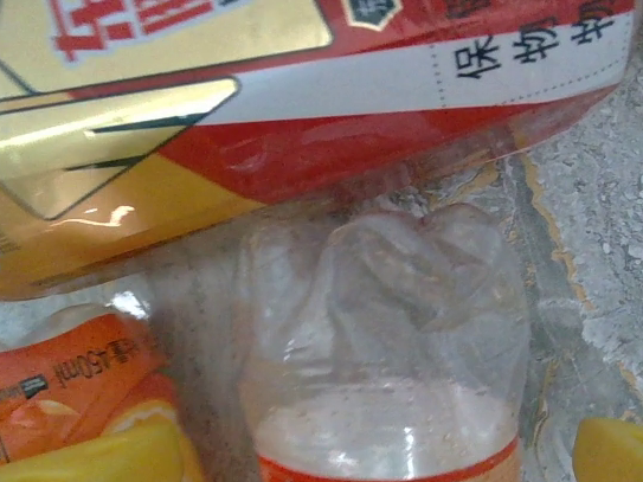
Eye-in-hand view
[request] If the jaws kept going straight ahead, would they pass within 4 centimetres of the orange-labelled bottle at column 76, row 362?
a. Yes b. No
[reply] b.
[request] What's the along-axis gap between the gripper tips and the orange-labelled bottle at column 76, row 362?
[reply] 0.7 centimetres
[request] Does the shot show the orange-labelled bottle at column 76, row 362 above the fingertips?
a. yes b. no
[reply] a.
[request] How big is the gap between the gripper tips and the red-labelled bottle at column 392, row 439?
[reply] 1.6 centimetres
